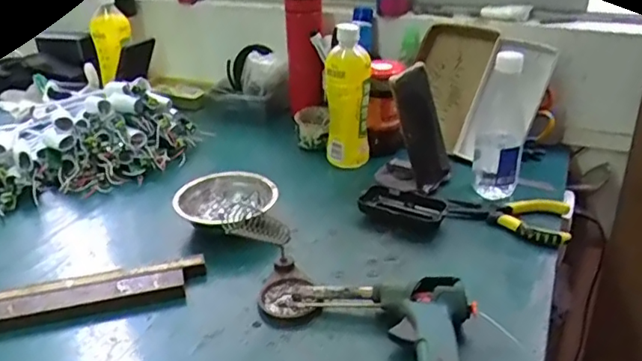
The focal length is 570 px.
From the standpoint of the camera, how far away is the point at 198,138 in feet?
2.99

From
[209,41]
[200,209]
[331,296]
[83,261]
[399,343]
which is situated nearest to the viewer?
[399,343]

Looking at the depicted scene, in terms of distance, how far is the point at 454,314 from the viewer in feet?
1.72

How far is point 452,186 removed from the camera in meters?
0.77

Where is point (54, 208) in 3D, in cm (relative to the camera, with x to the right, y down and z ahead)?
(-35.7, 3.8, 77.1)

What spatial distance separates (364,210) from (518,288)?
21.1 centimetres

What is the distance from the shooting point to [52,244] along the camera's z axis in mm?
701

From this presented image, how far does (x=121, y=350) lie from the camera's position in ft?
1.76

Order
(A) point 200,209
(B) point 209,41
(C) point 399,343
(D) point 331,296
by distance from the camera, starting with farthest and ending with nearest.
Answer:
(B) point 209,41, (A) point 200,209, (D) point 331,296, (C) point 399,343

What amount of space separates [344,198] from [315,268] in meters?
0.16

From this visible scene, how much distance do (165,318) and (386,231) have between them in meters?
0.27

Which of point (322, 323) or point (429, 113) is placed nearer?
point (322, 323)

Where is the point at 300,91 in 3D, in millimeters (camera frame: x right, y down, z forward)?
(-34, -146, 944)

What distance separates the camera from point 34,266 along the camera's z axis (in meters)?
0.66

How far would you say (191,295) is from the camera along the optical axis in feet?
2.04

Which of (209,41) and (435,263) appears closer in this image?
(435,263)

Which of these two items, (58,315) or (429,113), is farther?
(429,113)

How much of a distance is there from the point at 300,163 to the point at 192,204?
0.19 m

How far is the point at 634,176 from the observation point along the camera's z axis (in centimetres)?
73.7

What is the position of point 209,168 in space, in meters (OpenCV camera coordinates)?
(-0.166, -0.017, 0.857)

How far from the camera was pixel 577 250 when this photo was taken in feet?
2.65

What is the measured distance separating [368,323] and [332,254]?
0.403 feet

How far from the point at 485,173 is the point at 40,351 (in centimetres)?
53.1
